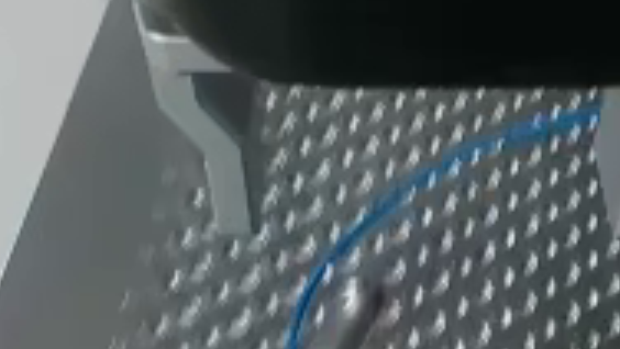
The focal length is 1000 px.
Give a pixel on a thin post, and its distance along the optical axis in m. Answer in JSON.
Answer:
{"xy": [338, 340], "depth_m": 0.254}

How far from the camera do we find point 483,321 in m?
0.424

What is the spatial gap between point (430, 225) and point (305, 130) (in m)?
0.072

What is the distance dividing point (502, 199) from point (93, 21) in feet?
0.718

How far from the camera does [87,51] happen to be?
491mm

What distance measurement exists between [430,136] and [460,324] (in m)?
0.096

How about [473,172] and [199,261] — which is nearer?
[199,261]

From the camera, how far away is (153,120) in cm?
44.5

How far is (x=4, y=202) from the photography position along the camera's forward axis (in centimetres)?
42.9

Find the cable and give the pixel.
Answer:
(427, 172)

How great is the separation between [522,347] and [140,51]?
0.711 feet

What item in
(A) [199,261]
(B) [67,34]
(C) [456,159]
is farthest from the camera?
(B) [67,34]

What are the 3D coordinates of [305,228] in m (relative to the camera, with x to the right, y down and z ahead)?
(-0.002, 0.023, 0.430)

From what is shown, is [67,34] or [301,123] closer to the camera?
[301,123]

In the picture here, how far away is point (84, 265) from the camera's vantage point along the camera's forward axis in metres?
0.401

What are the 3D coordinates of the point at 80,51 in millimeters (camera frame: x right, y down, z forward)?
(-111, -60, 491)

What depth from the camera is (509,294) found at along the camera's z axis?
43.3 cm

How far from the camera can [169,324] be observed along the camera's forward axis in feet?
1.297

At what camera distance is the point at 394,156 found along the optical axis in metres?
0.461
